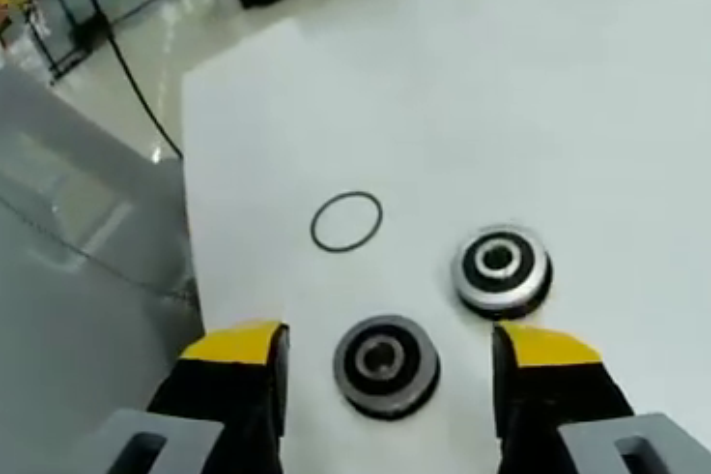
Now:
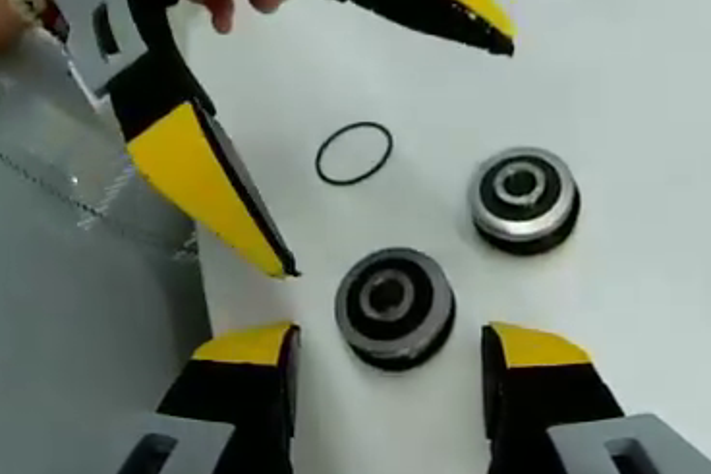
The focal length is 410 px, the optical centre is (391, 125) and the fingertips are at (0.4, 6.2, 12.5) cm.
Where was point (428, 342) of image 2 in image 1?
[417, 397]
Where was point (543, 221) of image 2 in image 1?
[519, 292]
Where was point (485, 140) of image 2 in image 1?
[468, 212]
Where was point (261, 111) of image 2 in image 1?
[258, 172]
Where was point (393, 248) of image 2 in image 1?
[384, 315]
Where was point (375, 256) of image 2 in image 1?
[368, 322]
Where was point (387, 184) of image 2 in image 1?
[377, 253]
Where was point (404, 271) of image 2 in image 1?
[395, 337]
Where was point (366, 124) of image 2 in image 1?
[357, 194]
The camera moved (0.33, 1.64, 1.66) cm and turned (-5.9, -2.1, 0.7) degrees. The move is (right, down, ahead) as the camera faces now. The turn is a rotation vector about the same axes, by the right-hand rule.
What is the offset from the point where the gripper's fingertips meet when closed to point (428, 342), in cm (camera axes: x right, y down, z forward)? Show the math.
Same point in image 1: (417, 397)
Lens distortion: too large to triangulate
Estimated depth ~ 11.9 cm
Right of the camera ~ 1.2 cm
Down from the camera ~ 7.0 cm
Offset = (right, down, depth) - fingertips = (1.2, 7.0, 11.9) - (0.4, 6.2, 12.5) = (0.8, 0.8, -0.6) cm
Would closing now pinch that exact spot? yes
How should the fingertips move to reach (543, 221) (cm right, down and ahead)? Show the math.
Same point in image 1: (519, 292)
Lens distortion: too large to triangulate
Estimated depth ~ 13.3 cm
Right of the camera ~ 5.3 cm
Down from the camera ~ 3.4 cm
Offset = (right, down, depth) - fingertips = (5.3, 3.4, 13.3) - (0.4, 6.2, 12.5) = (4.9, -2.8, 0.8) cm
Would closing now pinch that exact spot? no
